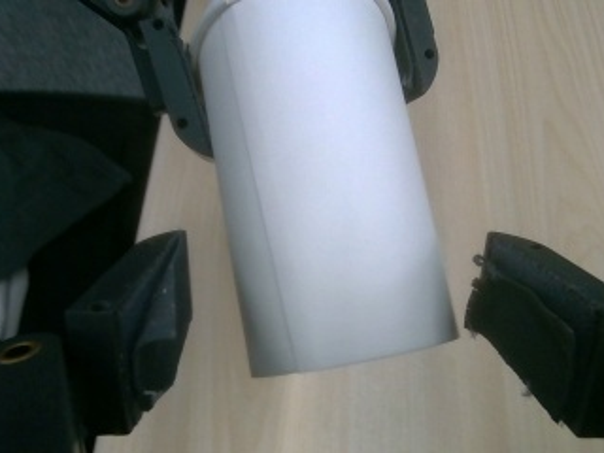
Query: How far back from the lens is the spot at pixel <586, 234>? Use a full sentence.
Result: The spot at pixel <586, 234> is at a depth of 24.6 centimeters.
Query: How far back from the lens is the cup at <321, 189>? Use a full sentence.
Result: The cup at <321, 189> is at a depth of 10.5 centimeters.
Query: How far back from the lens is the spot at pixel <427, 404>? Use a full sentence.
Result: The spot at pixel <427, 404> is at a depth of 19.8 centimeters.
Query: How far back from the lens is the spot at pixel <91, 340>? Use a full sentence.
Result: The spot at pixel <91, 340> is at a depth of 6.3 centimeters.
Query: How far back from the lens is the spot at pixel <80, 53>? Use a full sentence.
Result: The spot at pixel <80, 53> is at a depth of 91.1 centimeters.
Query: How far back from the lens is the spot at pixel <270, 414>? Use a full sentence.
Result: The spot at pixel <270, 414> is at a depth of 18.5 centimeters.
